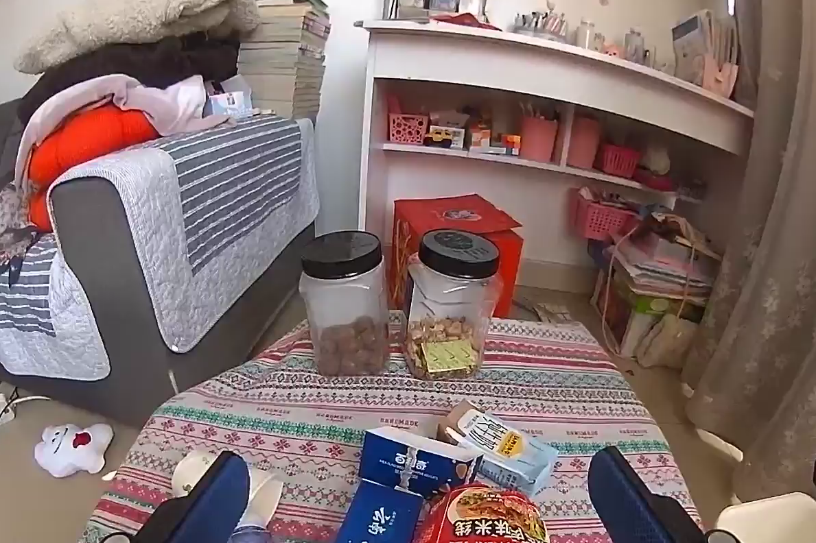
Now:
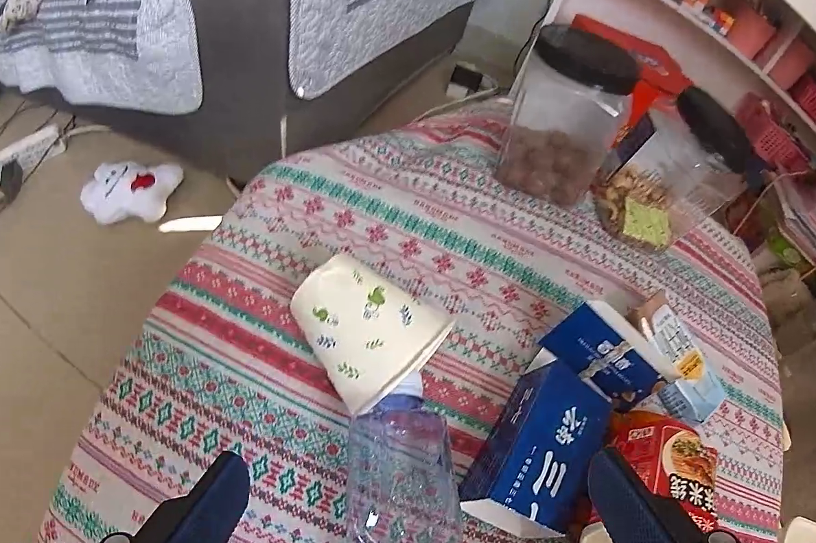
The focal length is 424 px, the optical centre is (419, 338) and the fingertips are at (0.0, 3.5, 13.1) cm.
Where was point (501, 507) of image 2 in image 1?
out of view
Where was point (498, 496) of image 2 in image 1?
out of view
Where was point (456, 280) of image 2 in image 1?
[291, 453]
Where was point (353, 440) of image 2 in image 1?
out of view
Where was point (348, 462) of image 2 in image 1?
out of view
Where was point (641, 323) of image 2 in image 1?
[447, 432]
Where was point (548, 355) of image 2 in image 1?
[364, 481]
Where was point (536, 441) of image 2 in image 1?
[350, 537]
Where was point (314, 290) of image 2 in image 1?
[181, 475]
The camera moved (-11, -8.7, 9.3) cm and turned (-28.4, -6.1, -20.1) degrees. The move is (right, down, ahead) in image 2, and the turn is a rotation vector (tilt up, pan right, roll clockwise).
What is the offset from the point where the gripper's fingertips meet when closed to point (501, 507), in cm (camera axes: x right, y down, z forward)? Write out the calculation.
In image 1: out of view, so can't triangulate
Depth ~ 22.0 cm
Right of the camera ~ 4.6 cm
Down from the camera ~ 9.5 cm
Offset = (right, down, depth) - fingertips = (4.6, 9.5, 22.0) - (0.0, 3.5, 13.1) = (4.6, 6.0, 8.9) cm
Between the fingers? no
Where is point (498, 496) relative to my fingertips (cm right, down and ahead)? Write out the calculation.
In image 1: out of view, so can't triangulate
Depth ~ 21.9 cm
Right of the camera ~ 4.4 cm
Down from the camera ~ 8.7 cm
Offset = (right, down, depth) - fingertips = (4.4, 8.7, 21.9) - (0.0, 3.5, 13.1) = (4.4, 5.2, 8.8) cm
Between the fingers? no
